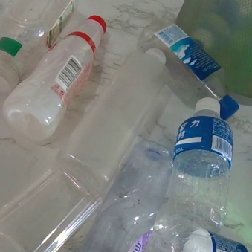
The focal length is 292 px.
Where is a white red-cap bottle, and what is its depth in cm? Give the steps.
Position in the image: (49, 91)
Edges: (39, 63), (80, 89)
Span in the image = √((80 - 39)² + (89 - 63)²) = 49 px
Physical span ≈ 5.2 cm
Depth = focal length · physical span / span in the image = 292 · 5.2 / 49 = 31.0 cm
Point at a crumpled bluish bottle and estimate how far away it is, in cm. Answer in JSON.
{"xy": [123, 218], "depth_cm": 26.6}
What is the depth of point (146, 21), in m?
0.458
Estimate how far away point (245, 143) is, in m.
0.403
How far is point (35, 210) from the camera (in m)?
0.240
